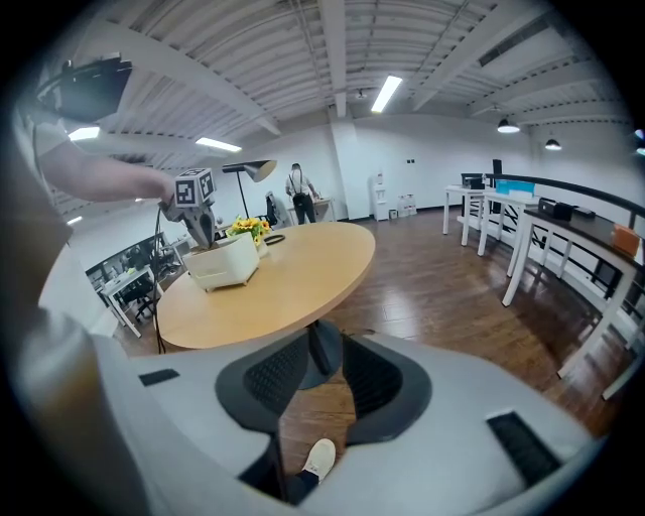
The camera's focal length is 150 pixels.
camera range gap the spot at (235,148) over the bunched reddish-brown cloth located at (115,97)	not visible
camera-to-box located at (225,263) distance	0.34 metres
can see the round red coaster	NO
